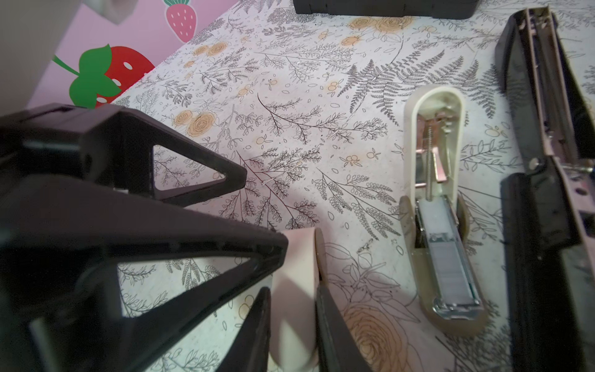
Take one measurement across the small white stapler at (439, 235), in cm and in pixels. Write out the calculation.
Physical span ~ 11.0 cm
Edge pixels: (424, 86), (450, 333)
Span in the image = sqrt((450 - 424)**2 + (333 - 86)**2) = 248 px
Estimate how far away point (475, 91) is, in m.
0.172
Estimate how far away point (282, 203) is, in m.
0.169
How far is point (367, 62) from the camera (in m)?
0.230
